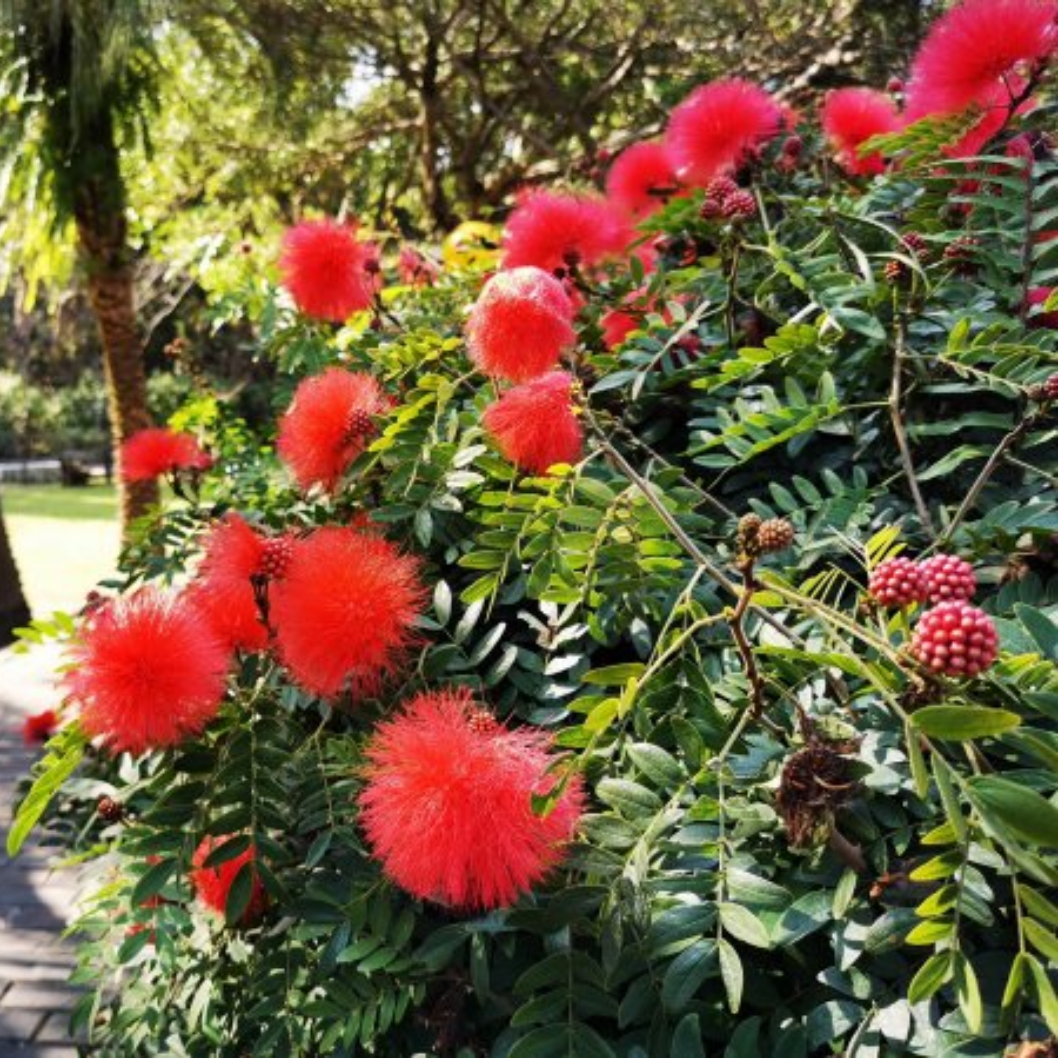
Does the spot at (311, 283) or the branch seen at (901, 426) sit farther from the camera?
spot at (311, 283)
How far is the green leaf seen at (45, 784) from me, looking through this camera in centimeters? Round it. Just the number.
62
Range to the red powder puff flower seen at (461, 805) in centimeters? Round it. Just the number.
54
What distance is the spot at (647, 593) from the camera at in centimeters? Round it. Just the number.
60
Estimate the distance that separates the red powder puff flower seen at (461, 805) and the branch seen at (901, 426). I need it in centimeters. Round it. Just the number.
25
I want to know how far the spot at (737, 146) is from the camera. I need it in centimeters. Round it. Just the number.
76
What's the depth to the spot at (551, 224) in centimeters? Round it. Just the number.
77
